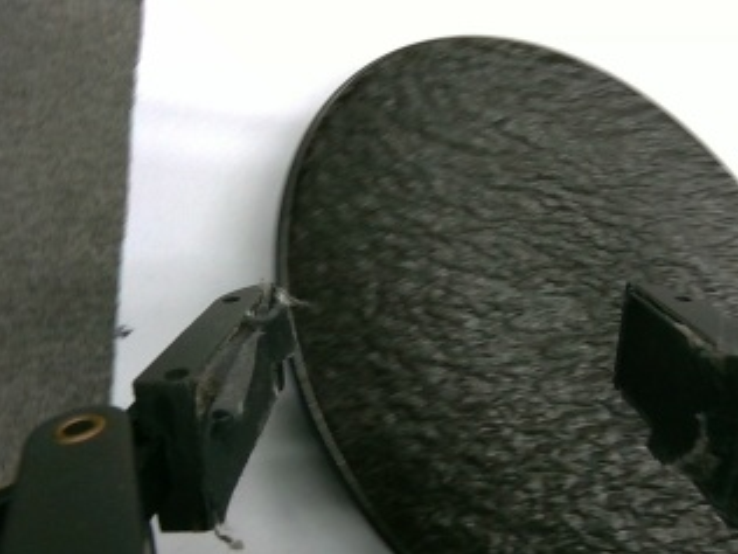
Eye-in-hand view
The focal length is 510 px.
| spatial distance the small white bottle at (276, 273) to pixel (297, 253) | Not found |
| pixel of the plate | (524, 267) |
